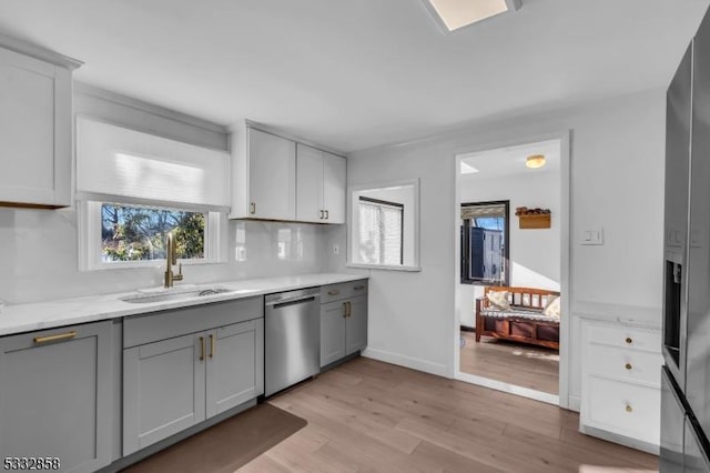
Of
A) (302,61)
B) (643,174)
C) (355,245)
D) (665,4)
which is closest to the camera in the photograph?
(665,4)

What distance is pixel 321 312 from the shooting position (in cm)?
329

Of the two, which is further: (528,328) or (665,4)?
(528,328)

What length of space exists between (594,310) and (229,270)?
2.93 m

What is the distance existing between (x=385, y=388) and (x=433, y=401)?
0.44 m

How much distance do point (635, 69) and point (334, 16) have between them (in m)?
1.85

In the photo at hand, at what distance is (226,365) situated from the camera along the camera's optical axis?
2.47 m

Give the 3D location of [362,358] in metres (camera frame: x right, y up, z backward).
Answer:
(0.08, -1.34, -3.85)

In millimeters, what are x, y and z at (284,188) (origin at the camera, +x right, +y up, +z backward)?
(-675, 463, -3334)

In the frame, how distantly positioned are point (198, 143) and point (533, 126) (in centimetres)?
282

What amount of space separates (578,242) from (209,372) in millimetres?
2847

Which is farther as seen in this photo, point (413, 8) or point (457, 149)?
point (457, 149)

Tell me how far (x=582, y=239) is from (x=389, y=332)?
78.6 inches

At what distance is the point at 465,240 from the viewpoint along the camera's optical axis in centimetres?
542

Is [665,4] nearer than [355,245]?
Yes

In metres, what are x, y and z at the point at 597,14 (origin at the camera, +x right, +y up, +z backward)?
(1.10, 1.01, -1.58)

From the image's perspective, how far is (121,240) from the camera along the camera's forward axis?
101 inches

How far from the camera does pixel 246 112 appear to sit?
9.17ft

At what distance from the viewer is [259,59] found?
1.99 meters

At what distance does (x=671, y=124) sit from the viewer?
1189 millimetres

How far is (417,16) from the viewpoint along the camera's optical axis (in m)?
1.61

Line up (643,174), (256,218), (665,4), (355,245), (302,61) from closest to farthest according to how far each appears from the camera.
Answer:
(665,4) < (302,61) < (643,174) < (256,218) < (355,245)

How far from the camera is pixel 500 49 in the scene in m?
1.87
